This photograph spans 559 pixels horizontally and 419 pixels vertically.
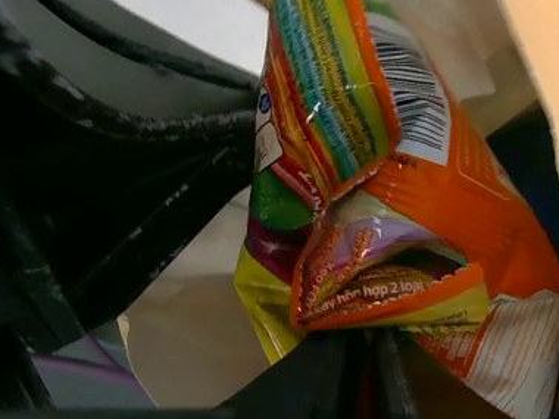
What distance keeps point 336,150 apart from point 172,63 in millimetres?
36

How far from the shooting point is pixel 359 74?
11.4cm

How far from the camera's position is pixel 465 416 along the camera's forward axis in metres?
0.072

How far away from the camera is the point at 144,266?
0.133m

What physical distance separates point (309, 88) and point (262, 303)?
0.047 m

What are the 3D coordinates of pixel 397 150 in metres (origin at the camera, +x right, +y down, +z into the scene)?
(0.024, -0.012, 0.118)

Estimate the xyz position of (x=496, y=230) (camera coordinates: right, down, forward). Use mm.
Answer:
(49, 5, 127)

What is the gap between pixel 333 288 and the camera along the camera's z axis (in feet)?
0.378

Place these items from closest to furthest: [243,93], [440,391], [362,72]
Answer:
[440,391] < [362,72] < [243,93]

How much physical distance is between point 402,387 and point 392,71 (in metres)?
0.066

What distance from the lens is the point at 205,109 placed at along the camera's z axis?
0.120m

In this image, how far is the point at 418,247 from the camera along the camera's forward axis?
0.389ft

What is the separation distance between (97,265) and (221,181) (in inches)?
1.26

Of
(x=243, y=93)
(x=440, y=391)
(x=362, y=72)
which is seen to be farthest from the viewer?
(x=243, y=93)

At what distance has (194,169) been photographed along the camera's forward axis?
0.126 metres

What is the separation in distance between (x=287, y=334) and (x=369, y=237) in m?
0.027

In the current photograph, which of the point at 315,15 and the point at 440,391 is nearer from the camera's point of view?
the point at 440,391

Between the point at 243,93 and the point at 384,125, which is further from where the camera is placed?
the point at 243,93

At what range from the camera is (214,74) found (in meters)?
0.131

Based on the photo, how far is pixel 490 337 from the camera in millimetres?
124

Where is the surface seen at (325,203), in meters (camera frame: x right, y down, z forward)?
(0.010, -0.001, 0.122)

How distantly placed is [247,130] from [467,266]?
0.056 meters
